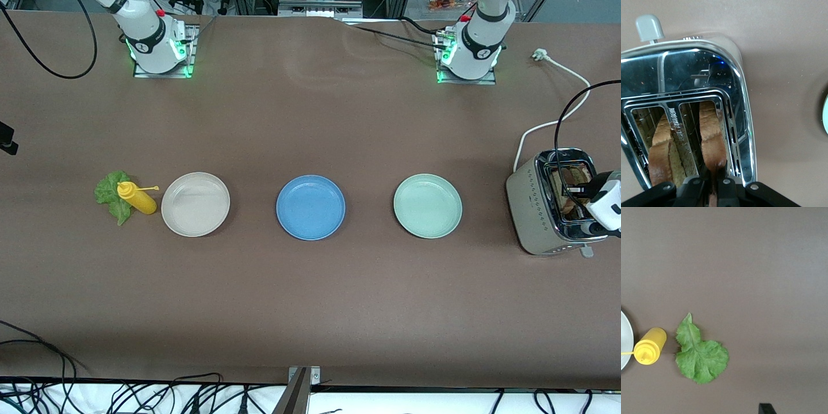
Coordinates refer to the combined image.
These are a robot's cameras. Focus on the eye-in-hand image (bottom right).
Input: The green lettuce leaf @ (701, 355) — depth? Reply in plain English.
Output: That's 58.3 cm.
Input: Which of point (816, 308) and the yellow squeeze bottle @ (650, 345) is the camera farther from? Reply in plain English.
Output: I think point (816, 308).
Input: What's the spatial distance between the yellow squeeze bottle @ (650, 345) and the green lettuce leaf @ (701, 355)? Reply in plain English.
Output: I'd say 17.2 cm.
Input: please estimate depth for point (721, 412)
Reply in plain English.
Output: Close to 61.9 cm.
